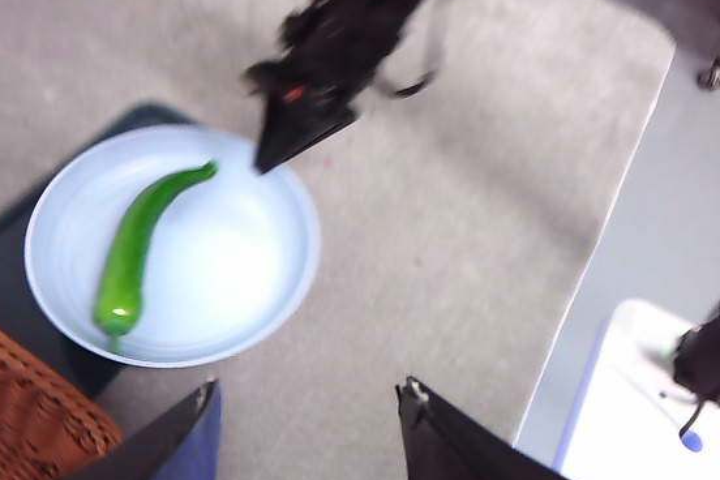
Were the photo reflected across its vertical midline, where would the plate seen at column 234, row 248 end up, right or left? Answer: Right.
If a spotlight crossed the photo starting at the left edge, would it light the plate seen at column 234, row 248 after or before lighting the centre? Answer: Before.
